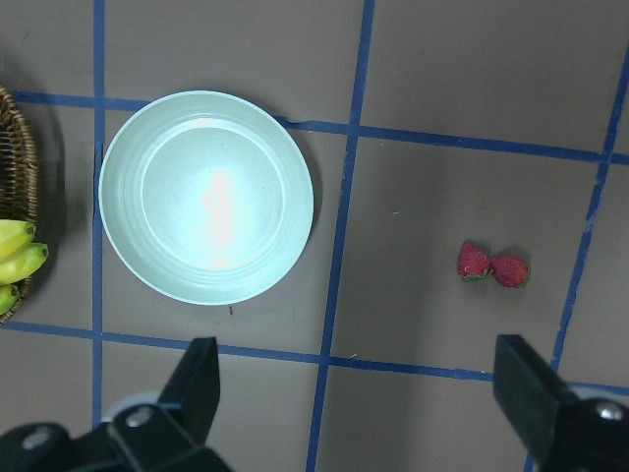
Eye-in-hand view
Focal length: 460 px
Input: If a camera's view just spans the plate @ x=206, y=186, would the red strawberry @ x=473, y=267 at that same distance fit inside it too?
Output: yes
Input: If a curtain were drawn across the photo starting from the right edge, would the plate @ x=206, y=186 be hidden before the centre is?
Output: no
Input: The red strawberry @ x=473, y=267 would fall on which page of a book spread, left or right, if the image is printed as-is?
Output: right
